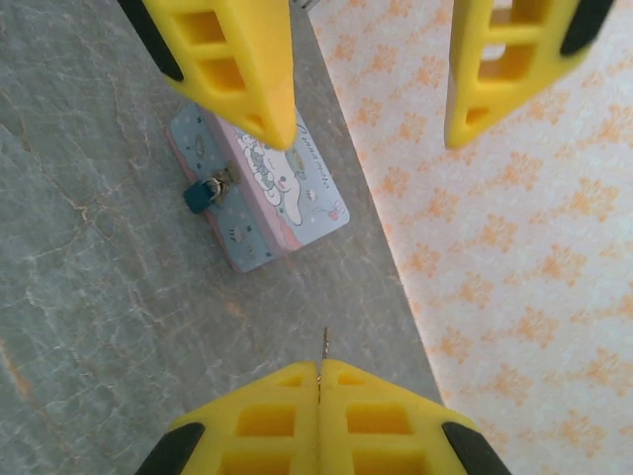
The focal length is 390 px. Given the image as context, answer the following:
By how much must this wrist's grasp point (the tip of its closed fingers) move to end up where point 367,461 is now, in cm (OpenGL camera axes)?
(0.7, 0.0, 3.3)

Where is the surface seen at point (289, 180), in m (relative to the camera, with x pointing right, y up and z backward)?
(-0.031, 0.053, -0.383)

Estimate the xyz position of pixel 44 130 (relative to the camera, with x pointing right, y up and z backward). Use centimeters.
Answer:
(-21.7, 8.2, -30.0)

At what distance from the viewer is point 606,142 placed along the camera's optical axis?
1.619 ft

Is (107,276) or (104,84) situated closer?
(107,276)

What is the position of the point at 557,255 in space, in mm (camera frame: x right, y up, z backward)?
(326, -30, -528)

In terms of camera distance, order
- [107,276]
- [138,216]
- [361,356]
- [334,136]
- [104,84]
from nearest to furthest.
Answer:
[107,276]
[138,216]
[104,84]
[361,356]
[334,136]

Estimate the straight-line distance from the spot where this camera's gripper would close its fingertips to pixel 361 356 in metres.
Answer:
0.413

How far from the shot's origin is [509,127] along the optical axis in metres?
0.561

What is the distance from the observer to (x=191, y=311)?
33.6 centimetres

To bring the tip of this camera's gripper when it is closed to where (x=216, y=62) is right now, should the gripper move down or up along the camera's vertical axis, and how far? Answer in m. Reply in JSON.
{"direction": "up", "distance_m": 0.078}

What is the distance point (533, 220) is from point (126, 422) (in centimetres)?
54.0

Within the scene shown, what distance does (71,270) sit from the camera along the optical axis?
0.911 feet

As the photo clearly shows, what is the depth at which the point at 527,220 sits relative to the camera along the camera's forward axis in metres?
0.549

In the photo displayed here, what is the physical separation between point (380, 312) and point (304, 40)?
502 mm

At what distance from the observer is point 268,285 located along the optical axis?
0.415 meters

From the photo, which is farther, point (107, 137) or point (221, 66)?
point (107, 137)

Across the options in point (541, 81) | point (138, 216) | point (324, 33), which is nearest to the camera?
point (541, 81)

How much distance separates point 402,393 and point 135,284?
0.940ft

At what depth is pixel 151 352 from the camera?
29.8cm

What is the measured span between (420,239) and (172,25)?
59.7cm

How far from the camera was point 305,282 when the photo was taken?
45.9 centimetres

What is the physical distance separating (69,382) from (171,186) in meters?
0.186

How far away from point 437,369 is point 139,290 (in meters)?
0.482

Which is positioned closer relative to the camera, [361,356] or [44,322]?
[44,322]

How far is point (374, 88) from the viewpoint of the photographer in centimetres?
69.7

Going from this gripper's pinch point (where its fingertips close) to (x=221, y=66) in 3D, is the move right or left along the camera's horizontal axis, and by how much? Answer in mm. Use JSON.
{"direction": "left", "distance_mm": 25}
